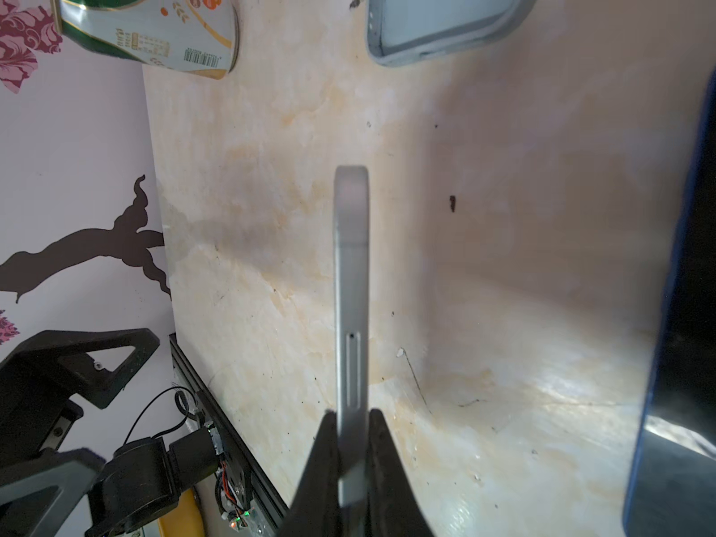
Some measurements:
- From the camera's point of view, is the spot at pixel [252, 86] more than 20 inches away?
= no
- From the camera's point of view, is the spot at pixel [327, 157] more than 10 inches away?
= no
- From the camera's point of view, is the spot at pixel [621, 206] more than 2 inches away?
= yes
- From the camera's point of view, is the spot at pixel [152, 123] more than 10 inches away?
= yes
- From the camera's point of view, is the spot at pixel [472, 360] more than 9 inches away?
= no
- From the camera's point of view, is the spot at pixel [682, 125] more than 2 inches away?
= yes
